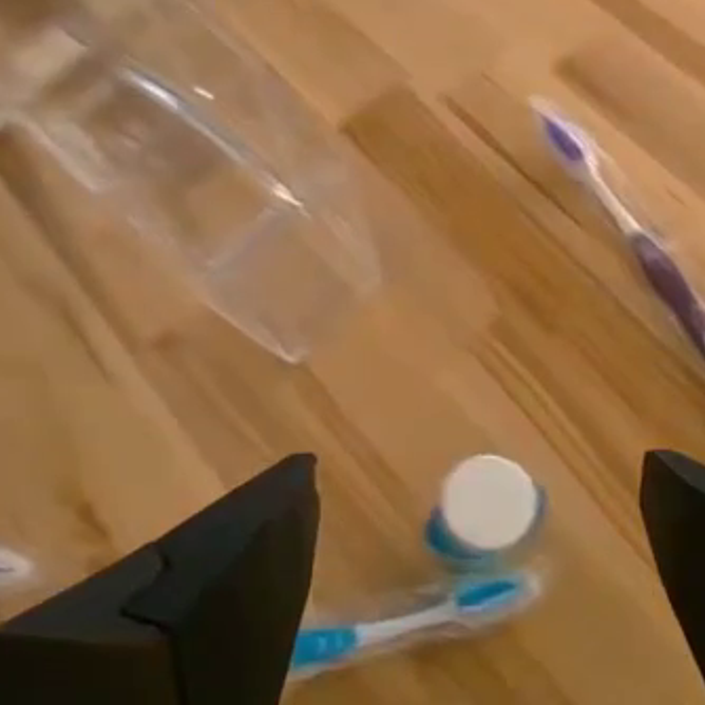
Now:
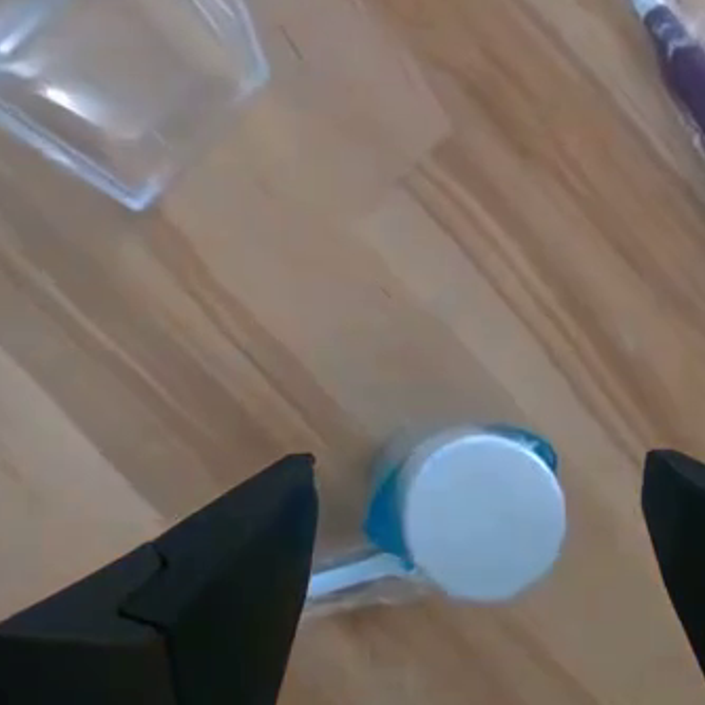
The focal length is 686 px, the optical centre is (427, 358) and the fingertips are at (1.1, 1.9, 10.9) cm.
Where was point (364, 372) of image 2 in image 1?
[436, 476]
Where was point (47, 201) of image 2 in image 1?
[236, 357]
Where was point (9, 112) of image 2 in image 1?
[219, 302]
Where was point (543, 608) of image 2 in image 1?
[563, 659]
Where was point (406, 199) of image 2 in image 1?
[470, 358]
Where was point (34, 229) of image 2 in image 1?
[226, 374]
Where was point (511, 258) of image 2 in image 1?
[542, 398]
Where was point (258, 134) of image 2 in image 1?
[373, 316]
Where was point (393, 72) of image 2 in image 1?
[463, 278]
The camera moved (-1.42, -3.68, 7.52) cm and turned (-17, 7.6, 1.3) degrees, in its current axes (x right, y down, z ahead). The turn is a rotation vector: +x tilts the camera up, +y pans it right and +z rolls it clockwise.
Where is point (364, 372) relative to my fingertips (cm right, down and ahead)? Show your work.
Same point in image 1: (436, 476)
Lens distortion: small
With the camera's turn undone = (436, 476) rotated by (17, -7.6, -1.3) degrees = (345, 271)
Parallax in y = 271 - 372 = -101 px
Pixels from centre = 271 - 358 = -87 px
Depth = (focal length · move down - pixels from centre · move ahead) / parallax = (686 · (-3.68) - (-87) · 7.52) / (-101) = (-2524.48 - (-654.24)) / (-101) = -1870.24 / (-101) = 18.5 cm
Right of the camera = (x - centre x) · depth / focal length = (364 - 427) · 18.5 / 686 = -1.7 cm
Down from the camera = (y - centre y) · depth / focal length = (372 - 358) · 18.5 / 686 = 0.4 cm
From the fingertips = (right, down, depth) - fingertips = (-1.7, 0.4, 18.5) - (1.1, 1.9, 10.9) = (-2.8, -1.5, 7.6) cm
Is that point where the fingertips would close? no
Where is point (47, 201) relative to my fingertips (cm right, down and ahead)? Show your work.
Same point in image 1: (236, 357)
Lens distortion: small
With the camera's turn undone = (236, 357) rotated by (17, -7.6, -1.3) degrees = (119, 148)
Parallax in x = 119 - 47 = 72 px
Pixels from centre = 119 - 427 = -308 px
Depth = (focal length · move right - pixels from centre · move ahead) / parallax = (686 · (-1.42) - (-308) · 7.52) / 72 = (-974.12 - (-2316.16)) / 72 = 1342.04 / 72 = 18.6 cm
Right of the camera = (x - centre x) · depth / focal length = (47 - 427) · 18.6 / 686 = -10.3 cm
Down from the camera = (y - centre y) · depth / focal length = (201 - 358) · 18.6 / 686 = -4.3 cm
From the fingertips = (right, down, depth) - fingertips = (-10.3, -4.3, 18.6) - (1.1, 1.9, 10.9) = (-11.4, -6.2, 7.7) cm
Is that point where the fingertips would close? no
